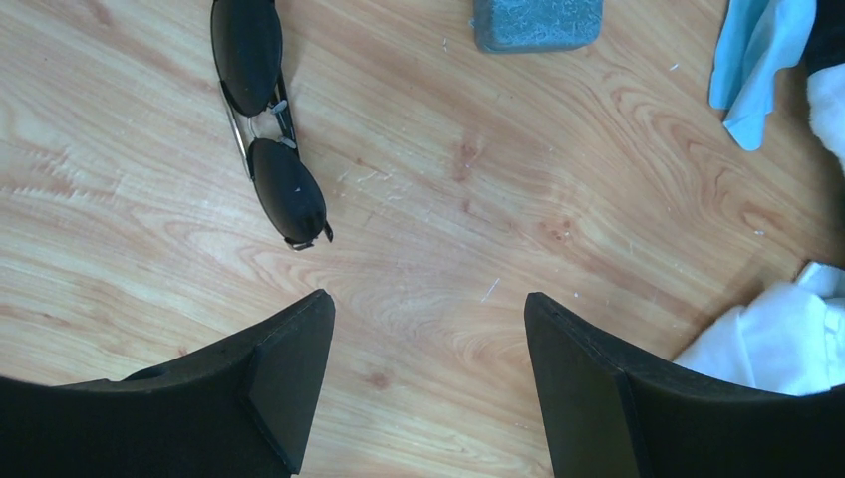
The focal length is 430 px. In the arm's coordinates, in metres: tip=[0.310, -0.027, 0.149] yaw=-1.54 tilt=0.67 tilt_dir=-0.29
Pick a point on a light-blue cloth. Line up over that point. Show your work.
Light-blue cloth: pixel (766, 27)
Going straight down, the gripper lands at: (381, 221)
Offset right in the picture ≈ 0.247 m
Offset up in the picture ≈ 0.126 m
Picture right, in the arm's axes = (cos(yaw), sin(yaw)) = (cos(-1.54), sin(-1.54)) = (0.031, -1.000)
Picture up, in the arm's axes = (-sin(yaw), cos(yaw)) = (1.000, 0.031)
Move = offset right × picture right + offset up × picture up = 0.247 × (0.031, -1.000) + 0.126 × (1.000, 0.031) = (0.134, -0.243) m
New position = tip + move = (0.310, -0.027) + (0.134, -0.243) = (0.444, -0.270) m
Distance to move = √(0.134² + (-0.243)²) = 0.277 m
Lined up already (within 0.02 m)? 0.277 ≥ 0.02, so no
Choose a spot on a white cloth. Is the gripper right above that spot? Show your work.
White cloth: pixel (769, 349)
Going straight down, the gripper lands at: (381, 221)
Offset right in the picture ≈ 0.295 m
Offset up in the picture ≈ -0.101 m
Picture right, in the arm's axes = (cos(yaw), sin(yaw)) = (cos(-1.54), sin(-1.54)) = (0.031, -1.000)
Picture up, in the arm's axes = (-sin(yaw), cos(yaw)) = (1.000, 0.031)
Move = offset right × picture right + offset up × picture up = 0.295 × (0.031, -1.000) + (-0.101) × (1.000, 0.031) = (-0.092, -0.298) m
New position = tip + move = (0.310, -0.027) + (-0.092, -0.298) = (0.218, -0.325) m
Distance to move = √((-0.092)² + (-0.298)²) = 0.312 m
Lined up (within 0.02 m)? 0.312 ≥ 0.02, so no
